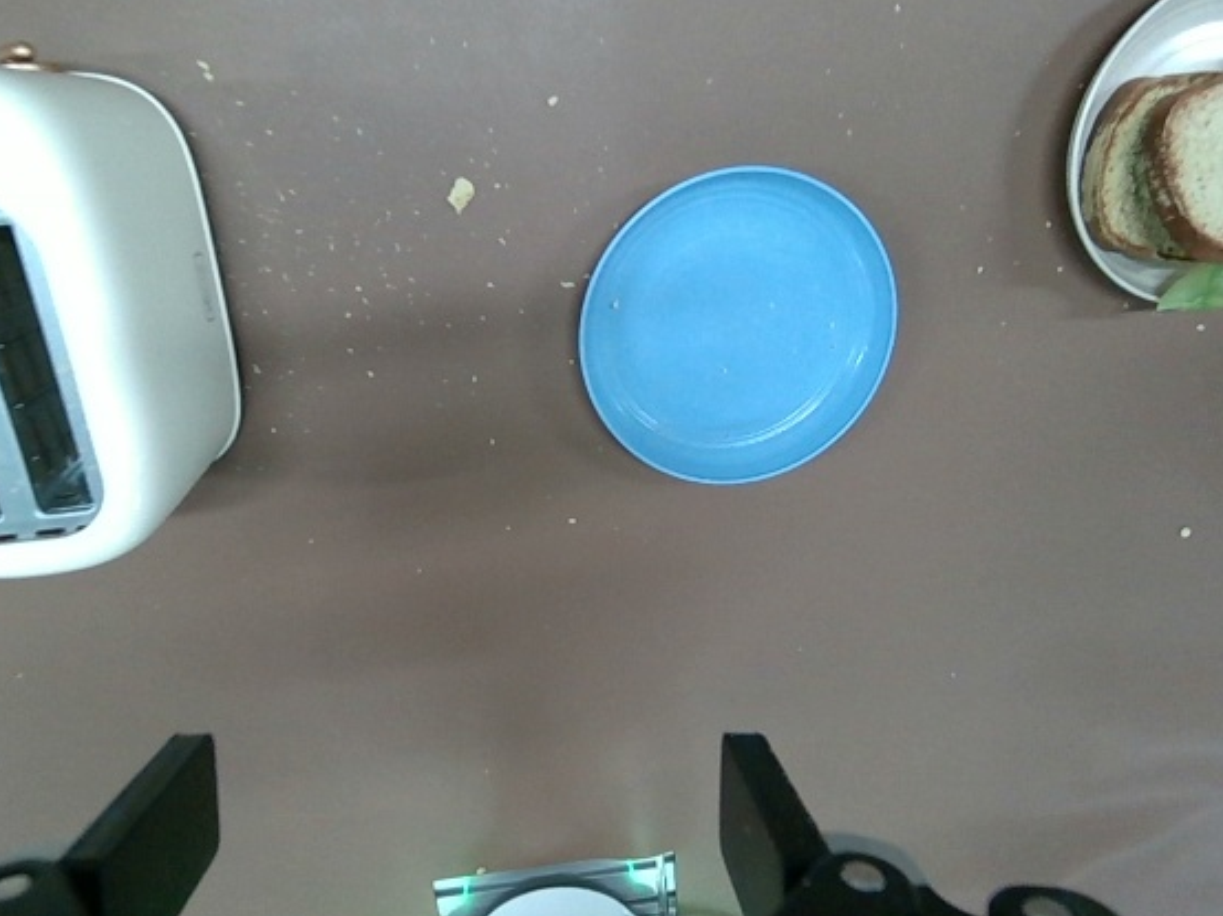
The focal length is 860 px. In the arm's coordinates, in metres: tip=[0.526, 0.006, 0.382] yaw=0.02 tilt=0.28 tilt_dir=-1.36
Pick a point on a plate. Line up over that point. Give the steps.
Plate: at (736, 329)
Spot straight below the gripper: (472, 305)
Offset right in the picture ~ 0.166 m
Offset up in the picture ~ -0.020 m
Picture right, in the arm's axes = (cos(yaw), sin(yaw)) = (cos(0.02), sin(0.02)) = (1.000, 0.020)
Picture up, in the arm's axes = (-sin(yaw), cos(yaw)) = (-0.020, 1.000)
Move = offset right * picture right + offset up * picture up = 0.166 * (1.000, 0.020) + (-0.020) * (-0.020, 1.000) = (0.166, -0.017) m
New position = tip + move = (0.526, 0.006) + (0.166, -0.017) = (0.692, -0.011) m
Distance to move = sqrt(0.166**2 + (-0.017)**2) = 0.167 m
Lined up before the move (within 0.02 m)? 0.167 >= 0.02, so no
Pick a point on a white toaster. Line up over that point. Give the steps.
White toaster: at (25, 347)
Spot straight below the gripper: (472, 305)
Offset right in the picture ~ -0.204 m
Offset up in the picture ~ 0.017 m, after correcting for the viewing angle (in raw pixels, the point is below the landing spot)
Picture right, in the arm's axes = (cos(yaw), sin(yaw)) = (cos(0.02), sin(0.02)) = (1.000, 0.020)
Picture up, in the arm's axes = (-sin(yaw), cos(yaw)) = (-0.020, 1.000)
Move = offset right * picture right + offset up * picture up = -0.204 * (1.000, 0.020) + 0.017 * (-0.020, 1.000) = (-0.204, 0.013) m
New position = tip + move = (0.526, 0.006) + (-0.204, 0.013) = (0.322, 0.019) m
Distance to move = sqrt((-0.204)**2 + 0.013**2) = 0.204 m
Lined up before the move (within 0.02 m)? 0.204 >= 0.02, so no
